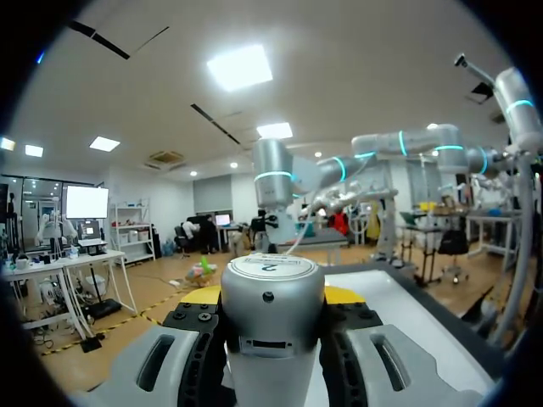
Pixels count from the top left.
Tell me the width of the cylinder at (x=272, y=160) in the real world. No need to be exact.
4 inches
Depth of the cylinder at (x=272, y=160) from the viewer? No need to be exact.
18 inches
